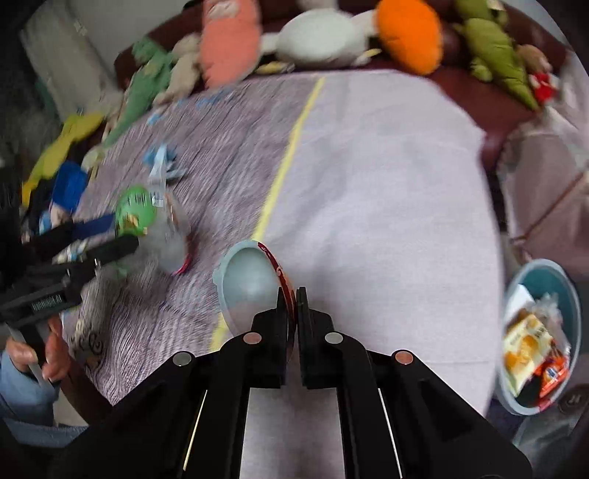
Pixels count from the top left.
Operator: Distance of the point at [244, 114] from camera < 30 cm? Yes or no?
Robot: no
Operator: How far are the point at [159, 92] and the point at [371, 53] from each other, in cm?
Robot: Roughly 84.4 cm.
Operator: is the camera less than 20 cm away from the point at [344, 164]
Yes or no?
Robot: no
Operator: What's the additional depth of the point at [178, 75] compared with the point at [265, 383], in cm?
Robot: 59.6 cm, approximately.
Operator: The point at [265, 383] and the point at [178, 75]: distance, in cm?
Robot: Around 102.8 cm, point to point.
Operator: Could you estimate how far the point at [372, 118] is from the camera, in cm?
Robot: That's 28.0 cm.
